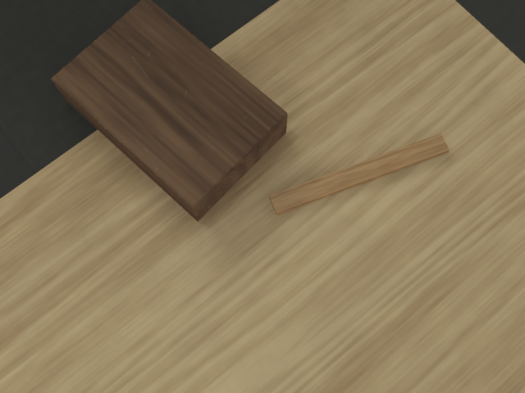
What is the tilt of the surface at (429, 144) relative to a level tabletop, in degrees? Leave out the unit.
0
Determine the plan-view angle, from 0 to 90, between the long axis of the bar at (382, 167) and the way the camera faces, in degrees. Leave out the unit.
71
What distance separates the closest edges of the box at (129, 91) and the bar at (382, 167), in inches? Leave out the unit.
0.9
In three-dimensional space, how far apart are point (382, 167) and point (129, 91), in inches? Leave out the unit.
6.5
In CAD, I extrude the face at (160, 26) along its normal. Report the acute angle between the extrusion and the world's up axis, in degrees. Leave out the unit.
0
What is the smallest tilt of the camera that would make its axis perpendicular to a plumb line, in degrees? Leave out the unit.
72
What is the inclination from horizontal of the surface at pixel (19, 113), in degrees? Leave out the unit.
0
